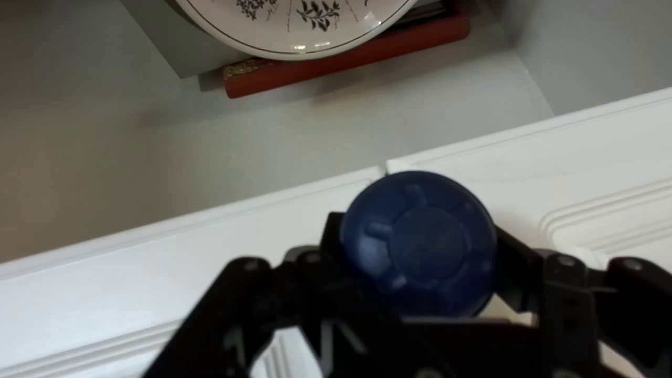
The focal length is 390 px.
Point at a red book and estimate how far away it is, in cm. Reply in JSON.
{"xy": [255, 75], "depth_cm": 65.6}
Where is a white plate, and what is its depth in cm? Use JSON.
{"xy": [279, 29], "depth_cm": 53.5}
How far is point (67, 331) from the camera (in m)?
0.201
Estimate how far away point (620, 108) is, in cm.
24.0
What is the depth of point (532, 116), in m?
0.621
